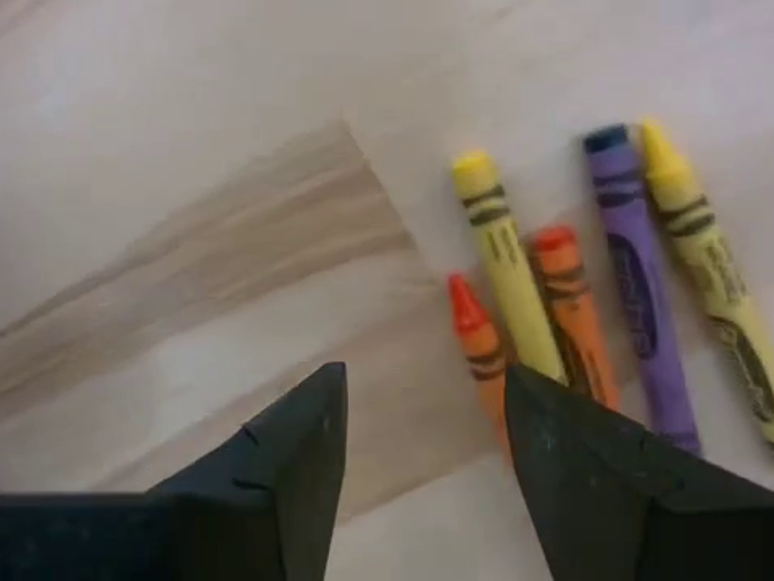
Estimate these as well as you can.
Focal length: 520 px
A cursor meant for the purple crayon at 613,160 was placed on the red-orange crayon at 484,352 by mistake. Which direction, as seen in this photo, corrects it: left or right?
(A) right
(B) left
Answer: A
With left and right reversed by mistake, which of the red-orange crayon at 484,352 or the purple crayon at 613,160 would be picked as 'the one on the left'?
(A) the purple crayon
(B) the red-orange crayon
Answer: A
